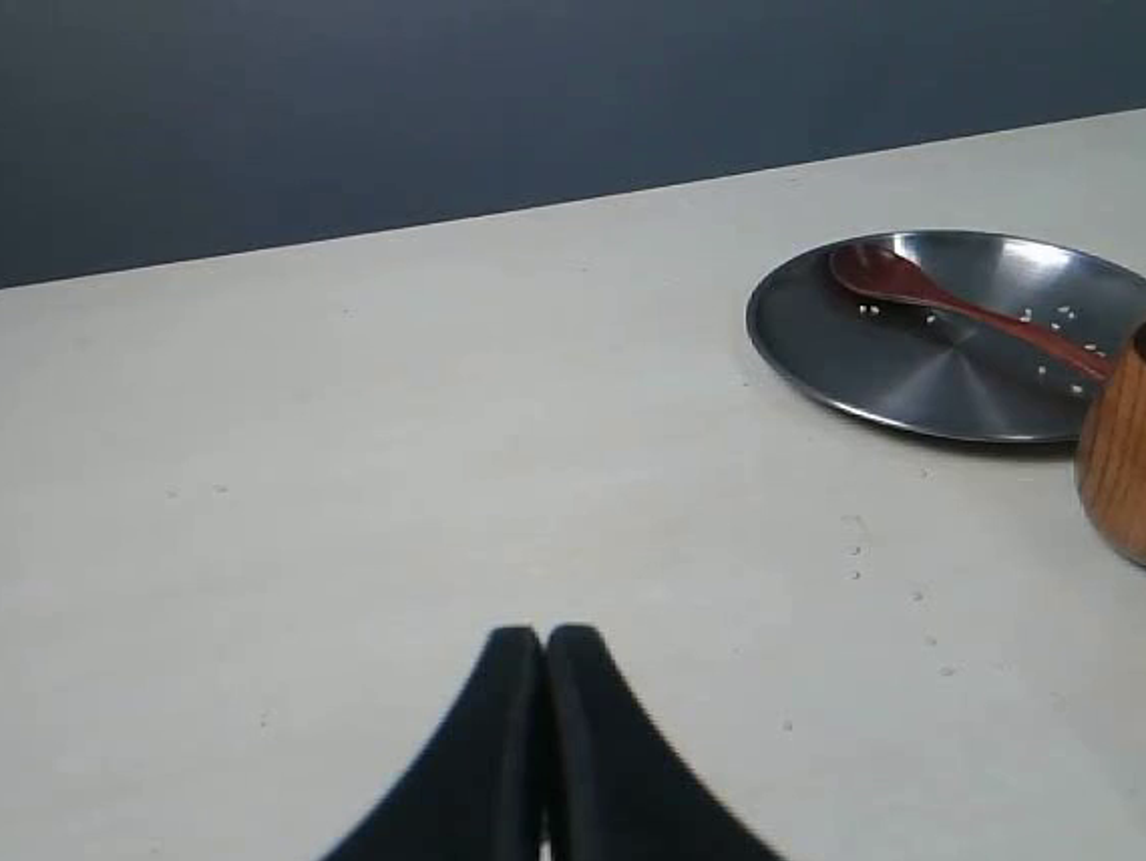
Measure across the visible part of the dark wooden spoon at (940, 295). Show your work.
Real size ≈ 13.6 cm
Endpoints: (831, 256), (1081, 347)
Size in pixels = √((1081 − 831)² + (347 − 256)²) = 266 px
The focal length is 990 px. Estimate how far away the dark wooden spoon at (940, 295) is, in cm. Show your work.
Depth = focal length × real size ÷ size in pixels = 990 × 13.6 ÷ 266 = 50.6 cm
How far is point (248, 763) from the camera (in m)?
0.319
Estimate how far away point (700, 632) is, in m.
0.349
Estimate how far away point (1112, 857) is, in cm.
27.1
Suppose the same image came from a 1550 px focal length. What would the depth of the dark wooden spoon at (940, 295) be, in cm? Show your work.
Depth = focal length × real size ÷ size in pixels = 1550 × 13.6 ÷ 266 = 79.2 cm
